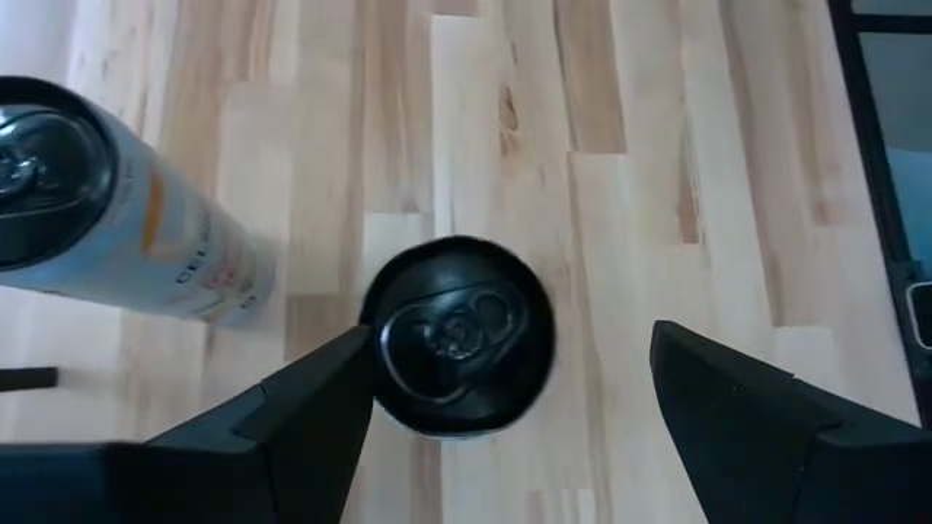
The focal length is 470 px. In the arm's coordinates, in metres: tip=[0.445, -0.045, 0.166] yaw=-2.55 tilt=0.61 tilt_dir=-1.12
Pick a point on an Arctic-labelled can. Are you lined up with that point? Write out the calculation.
Arctic-labelled can: at (118, 239)
Spot straight below the gripper: (458, 374)
Error right in the picture ~ -0.107 m
Error up in the picture ~ 0.032 m
Picture right, in the arm's axes = (cos(yaw), sin(yaw)) = (cos(-2.55), sin(-2.55)) = (-0.830, -0.558)
Picture up, in the arm's axes = (-sin(yaw), cos(yaw)) = (0.558, -0.830)
Move = error right * picture right + error up * picture up = -0.107 * (-0.830, -0.558) + 0.032 * (0.558, -0.830) = (0.107, 0.033) m
Target = tip + move = (0.445, -0.045) + (0.107, 0.033) = (0.552, -0.012) m
Length of the move = sqrt(0.107**2 + 0.033**2) = 0.112 m
Lined up (within 0.02 m)? 0.112 >= 0.02, so no
